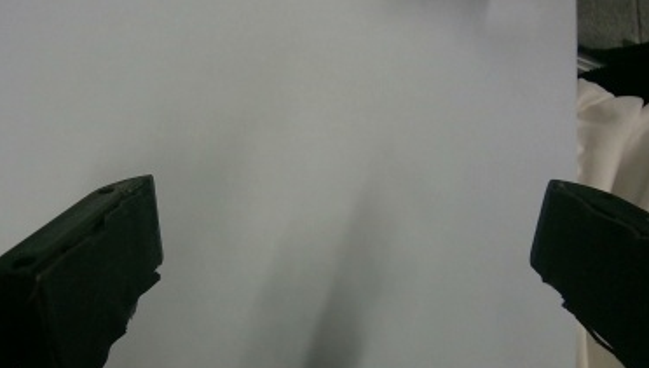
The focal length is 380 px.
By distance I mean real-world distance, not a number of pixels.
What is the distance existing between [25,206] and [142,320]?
0.07m

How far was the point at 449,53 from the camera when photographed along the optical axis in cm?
23.1

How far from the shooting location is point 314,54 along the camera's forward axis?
212 mm

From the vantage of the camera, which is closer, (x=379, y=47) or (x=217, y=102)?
(x=217, y=102)

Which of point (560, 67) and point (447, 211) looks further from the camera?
point (560, 67)

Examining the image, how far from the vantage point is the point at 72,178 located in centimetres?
15.8

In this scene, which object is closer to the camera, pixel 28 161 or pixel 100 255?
pixel 100 255

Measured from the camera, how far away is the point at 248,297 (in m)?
0.15

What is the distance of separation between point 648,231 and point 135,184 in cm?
9.8

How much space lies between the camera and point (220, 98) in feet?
0.62

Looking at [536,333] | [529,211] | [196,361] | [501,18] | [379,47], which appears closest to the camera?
[196,361]

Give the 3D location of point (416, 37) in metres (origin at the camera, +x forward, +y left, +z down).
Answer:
(0.231, -0.056, -0.090)

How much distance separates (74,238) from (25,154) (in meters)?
0.13

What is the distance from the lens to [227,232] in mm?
162

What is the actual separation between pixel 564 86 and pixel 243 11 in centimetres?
19.9

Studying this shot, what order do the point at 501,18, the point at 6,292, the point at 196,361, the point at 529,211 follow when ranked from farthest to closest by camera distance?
the point at 501,18 → the point at 529,211 → the point at 196,361 → the point at 6,292

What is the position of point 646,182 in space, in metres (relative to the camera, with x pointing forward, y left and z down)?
(0.219, -0.181, -0.001)

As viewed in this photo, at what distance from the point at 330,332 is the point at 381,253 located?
0.133 feet

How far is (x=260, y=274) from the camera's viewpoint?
15.7 cm

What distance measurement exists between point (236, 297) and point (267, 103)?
0.10 meters

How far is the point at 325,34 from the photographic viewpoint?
8.65 inches

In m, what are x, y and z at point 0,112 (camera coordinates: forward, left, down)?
(0.164, 0.146, -0.032)

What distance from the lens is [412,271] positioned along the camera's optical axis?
0.17 metres
